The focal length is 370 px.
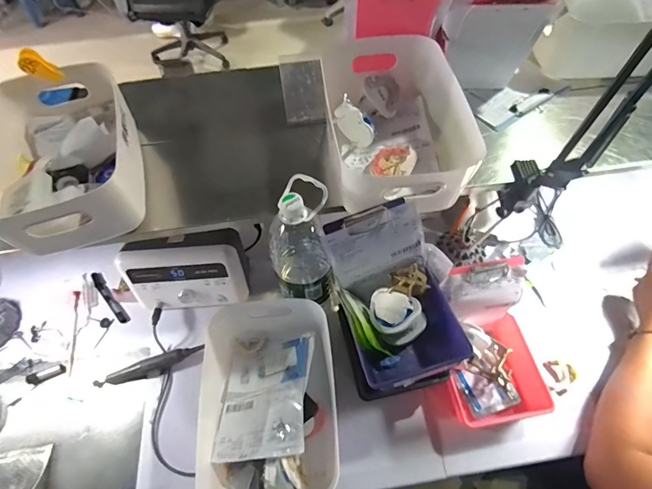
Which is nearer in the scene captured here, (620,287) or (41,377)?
(41,377)

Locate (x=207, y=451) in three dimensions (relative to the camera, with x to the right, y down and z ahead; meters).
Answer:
(-0.179, 0.312, 0.561)

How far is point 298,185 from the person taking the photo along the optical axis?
540 millimetres

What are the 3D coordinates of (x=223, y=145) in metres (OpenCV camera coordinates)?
(-0.186, -0.179, 0.673)

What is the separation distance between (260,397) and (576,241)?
29.22 inches

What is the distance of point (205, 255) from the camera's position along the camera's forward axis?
666 millimetres

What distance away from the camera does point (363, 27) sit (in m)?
0.628

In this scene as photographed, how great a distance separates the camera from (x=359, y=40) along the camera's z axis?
643 millimetres

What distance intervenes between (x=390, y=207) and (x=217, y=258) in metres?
0.326

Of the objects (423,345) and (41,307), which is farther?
(41,307)

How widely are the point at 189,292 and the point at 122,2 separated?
228.6cm

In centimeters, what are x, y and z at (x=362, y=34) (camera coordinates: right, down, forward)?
(6.3, -35.9, 63.8)

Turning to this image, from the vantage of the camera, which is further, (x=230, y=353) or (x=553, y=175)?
(x=230, y=353)

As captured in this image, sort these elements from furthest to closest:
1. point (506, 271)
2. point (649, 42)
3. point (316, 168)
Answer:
point (316, 168) → point (506, 271) → point (649, 42)

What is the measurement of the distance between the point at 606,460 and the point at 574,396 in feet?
0.357

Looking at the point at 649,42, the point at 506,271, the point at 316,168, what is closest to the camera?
the point at 649,42

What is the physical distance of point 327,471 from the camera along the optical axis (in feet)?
2.023

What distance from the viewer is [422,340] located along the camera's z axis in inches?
23.07

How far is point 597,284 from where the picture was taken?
0.784 meters

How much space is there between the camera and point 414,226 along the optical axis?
21.62 inches

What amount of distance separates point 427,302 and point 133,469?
0.566 m

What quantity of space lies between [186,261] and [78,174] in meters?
0.220

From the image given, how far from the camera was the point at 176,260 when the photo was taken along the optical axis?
67.0 centimetres
